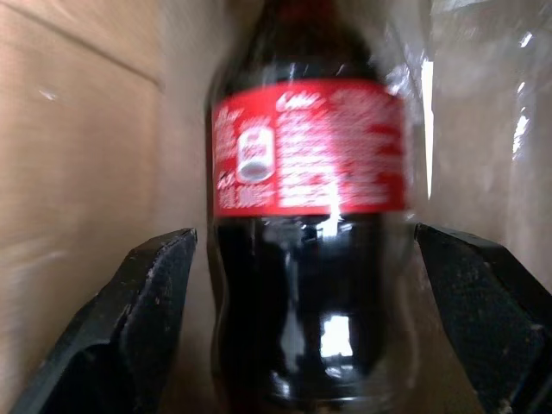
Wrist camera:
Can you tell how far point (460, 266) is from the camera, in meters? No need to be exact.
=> 0.08 meters
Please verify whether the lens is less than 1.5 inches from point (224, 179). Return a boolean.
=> False
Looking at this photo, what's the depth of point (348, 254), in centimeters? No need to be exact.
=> 8 centimeters
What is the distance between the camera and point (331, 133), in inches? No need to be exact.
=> 3 inches
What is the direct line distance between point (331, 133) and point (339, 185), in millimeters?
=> 13 millimeters
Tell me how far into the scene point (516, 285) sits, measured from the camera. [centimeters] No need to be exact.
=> 7 centimeters
